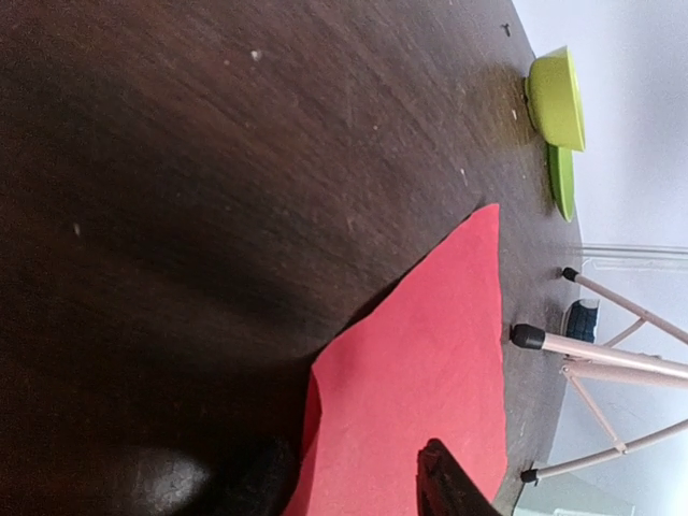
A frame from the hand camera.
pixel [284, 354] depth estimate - 9.6 centimetres
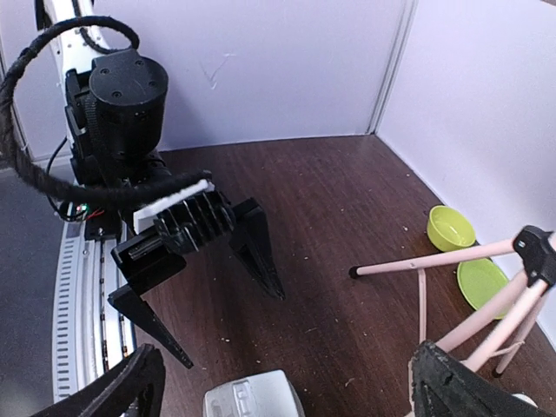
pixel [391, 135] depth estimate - 84.9 centimetres
